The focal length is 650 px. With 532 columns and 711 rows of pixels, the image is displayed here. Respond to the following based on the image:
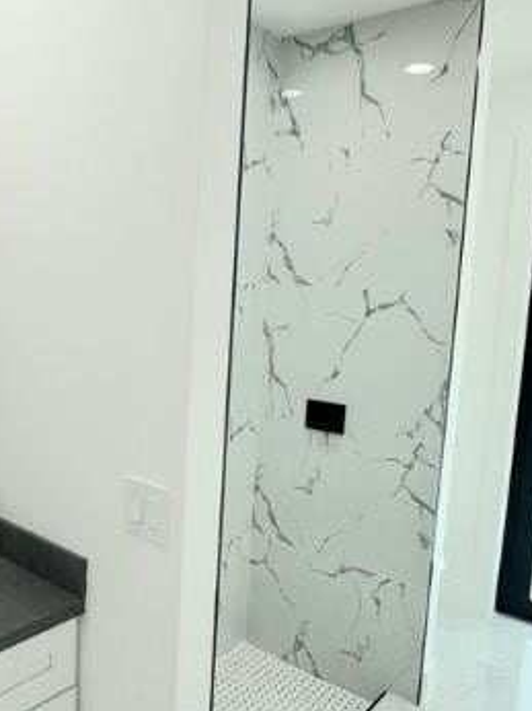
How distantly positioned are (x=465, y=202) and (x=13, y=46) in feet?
5.45

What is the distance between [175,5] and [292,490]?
212 centimetres

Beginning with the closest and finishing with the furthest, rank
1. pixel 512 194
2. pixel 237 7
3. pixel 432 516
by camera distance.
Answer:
1. pixel 237 7
2. pixel 432 516
3. pixel 512 194

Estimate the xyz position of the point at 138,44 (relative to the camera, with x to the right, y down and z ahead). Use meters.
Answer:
(-0.27, -0.64, 1.31)

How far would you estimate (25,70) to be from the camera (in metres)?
1.54

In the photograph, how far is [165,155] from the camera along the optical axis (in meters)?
1.28

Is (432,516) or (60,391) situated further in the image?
(432,516)

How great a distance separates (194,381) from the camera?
128 cm

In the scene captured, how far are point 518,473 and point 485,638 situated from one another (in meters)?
0.81

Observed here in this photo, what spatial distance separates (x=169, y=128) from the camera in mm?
1273

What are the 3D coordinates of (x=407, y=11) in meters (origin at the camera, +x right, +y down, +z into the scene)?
(0.50, -1.29, 2.57)

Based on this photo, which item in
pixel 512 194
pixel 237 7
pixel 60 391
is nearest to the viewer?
pixel 237 7

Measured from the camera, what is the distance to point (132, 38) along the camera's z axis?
4.32ft

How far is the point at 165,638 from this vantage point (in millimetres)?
1353

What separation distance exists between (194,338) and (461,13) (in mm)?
1885

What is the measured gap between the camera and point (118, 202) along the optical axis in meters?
1.36

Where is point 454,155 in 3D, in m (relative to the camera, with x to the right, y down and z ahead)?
(0.65, -0.73, 2.53)

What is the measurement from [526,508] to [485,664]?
2.58ft

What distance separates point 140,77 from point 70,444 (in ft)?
2.74

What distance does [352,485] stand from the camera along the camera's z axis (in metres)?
2.80

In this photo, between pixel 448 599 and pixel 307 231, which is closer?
pixel 307 231

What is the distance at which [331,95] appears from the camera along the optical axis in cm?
274

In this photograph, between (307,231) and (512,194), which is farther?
(512,194)
